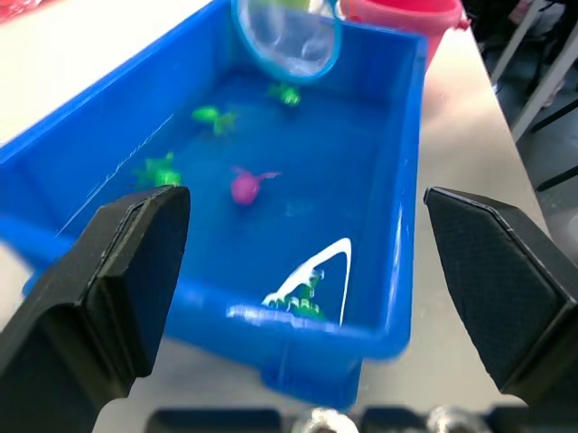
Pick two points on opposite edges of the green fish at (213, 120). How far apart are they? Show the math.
True span ≈ 3.7 cm
Edge pixels: (192, 113), (234, 127)
Apparent span = √((234 − 192)² + (127 − 113)²) = 44 px
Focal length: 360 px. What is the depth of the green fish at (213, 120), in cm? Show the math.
Depth = focal length × true span ÷ apparent span = 360 × 3.7 ÷ 44 = 30.3 cm
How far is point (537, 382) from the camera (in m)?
0.062
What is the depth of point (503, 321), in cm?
6.7
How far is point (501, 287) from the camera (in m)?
0.067
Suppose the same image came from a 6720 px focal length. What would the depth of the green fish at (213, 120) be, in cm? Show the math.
Depth = focal length × true span ÷ apparent span = 6720 × 3.7 ÷ 44 = 565.1 cm
